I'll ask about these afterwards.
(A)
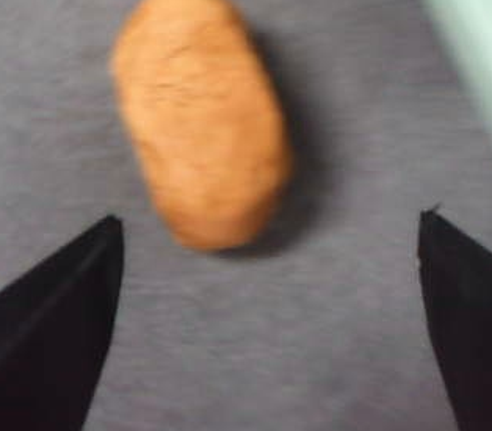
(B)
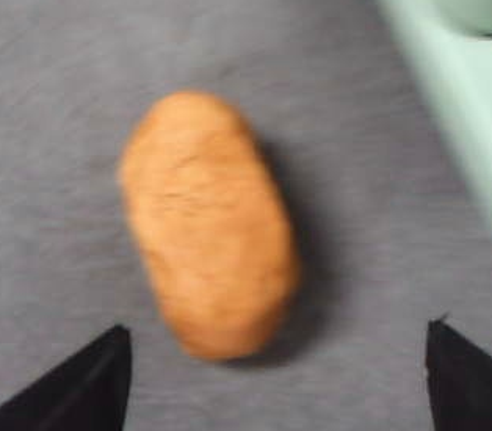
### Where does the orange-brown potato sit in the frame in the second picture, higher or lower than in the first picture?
lower

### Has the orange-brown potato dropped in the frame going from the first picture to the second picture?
yes

